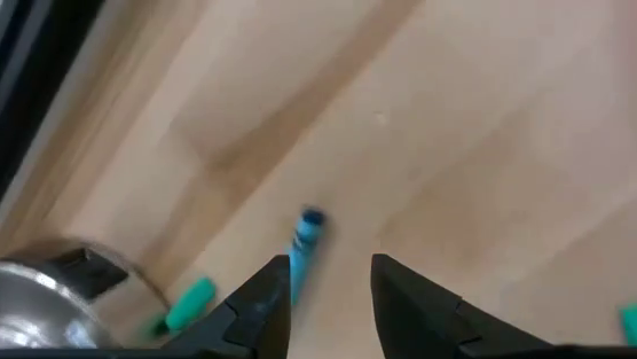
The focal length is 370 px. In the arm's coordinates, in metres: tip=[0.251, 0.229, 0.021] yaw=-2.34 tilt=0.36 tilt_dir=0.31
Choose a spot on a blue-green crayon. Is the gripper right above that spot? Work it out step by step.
Blue-green crayon: at (306, 239)
Where the gripper would land: (352, 248)
Gap right in the picture: about -0.016 m
Gap up in the picture: about 0.004 m
Picture right, in the arm's axes = (cos(yaw), sin(yaw)) = (cos(-2.34), sin(-2.34)) = (-0.696, -0.718)
Picture up, in the arm's axes = (-sin(yaw), cos(yaw)) = (0.718, -0.696)
Move = gap right * picture right + gap up * picture up = -0.016 * (-0.696, -0.718) + 0.004 * (0.718, -0.696) = (0.014, 0.009) m
Target = tip + move = (0.251, 0.229) + (0.014, 0.009) = (0.265, 0.238) m
Distance to move = sqrt(0.014^2 + 0.009^2) = 0.017 m
Lined up (within 0.02 m)? 0.017 < 0.02, so yes
